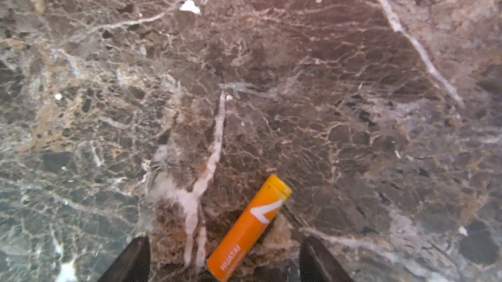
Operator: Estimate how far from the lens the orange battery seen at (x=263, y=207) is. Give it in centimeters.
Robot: About 10 centimeters from the camera.
